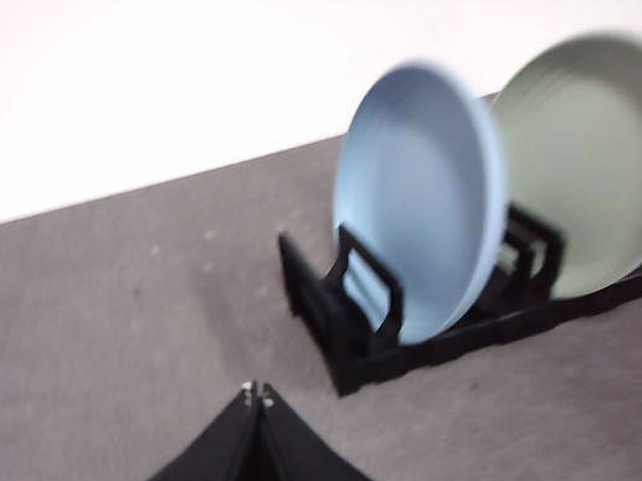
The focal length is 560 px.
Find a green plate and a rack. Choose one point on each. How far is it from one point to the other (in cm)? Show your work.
Green plate: pixel (570, 111), depth ~ 42.7 cm
Rack: pixel (514, 308), depth ~ 40.7 cm
Offset in the image plane ~ 15.8 cm
Depth offset = 42.7 - 40.7 = 2.0 cm
Straight-line distance = sqrt(offset in the image plane**2 + depth offset**2) = sqrt(15.8**2 + 2.0**2) = 15.9 cm
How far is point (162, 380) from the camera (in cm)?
43.9
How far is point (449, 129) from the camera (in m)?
0.371
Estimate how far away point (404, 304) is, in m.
0.379
